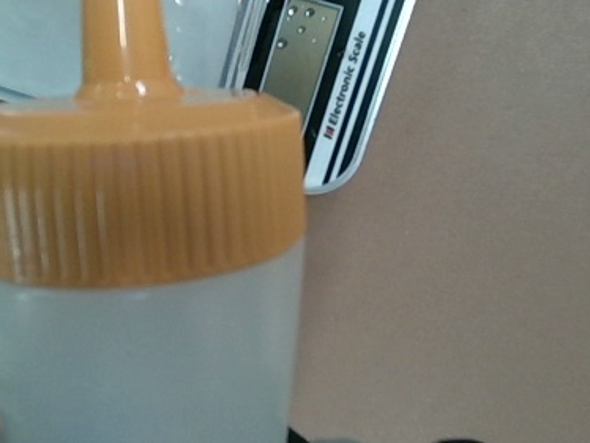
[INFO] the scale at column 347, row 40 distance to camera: 22.4 cm.
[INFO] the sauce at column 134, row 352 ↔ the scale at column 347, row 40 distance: 17.2 cm.
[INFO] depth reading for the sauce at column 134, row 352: 7.9 cm.
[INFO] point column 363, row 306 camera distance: 27.2 cm.
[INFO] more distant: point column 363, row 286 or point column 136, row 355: Point column 363, row 286.
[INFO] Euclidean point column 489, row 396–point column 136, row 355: 22.9 cm.
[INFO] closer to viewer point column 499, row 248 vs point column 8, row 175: Point column 8, row 175.
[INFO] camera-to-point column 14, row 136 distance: 7.1 cm.
